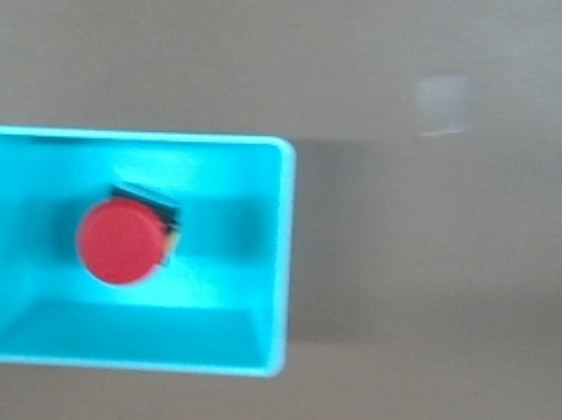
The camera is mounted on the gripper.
(1) I'd like to know the width of the red button seen at (122, 232). Answer in cm. Roughly is fine.
Solution: approximately 4 cm
